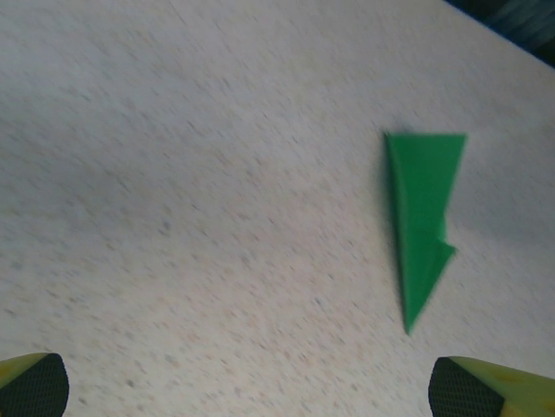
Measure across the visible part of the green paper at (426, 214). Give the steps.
Physical size ≈ 15.7 cm
Edge pixels: (426, 134), (426, 301)
Size in the image = 301 − 134 = 167 px
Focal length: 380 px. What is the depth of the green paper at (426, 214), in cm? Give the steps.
Depth = focal length × physical size / size in the image = 380 × 15.7 / 167 = 35.7 cm
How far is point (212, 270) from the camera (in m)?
0.276
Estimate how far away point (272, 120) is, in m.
0.337
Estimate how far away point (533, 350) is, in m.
0.423
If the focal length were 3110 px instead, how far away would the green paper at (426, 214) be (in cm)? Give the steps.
Depth = focal length × physical size / size in the image = 3110 × 15.7 / 167 = 292.4 cm
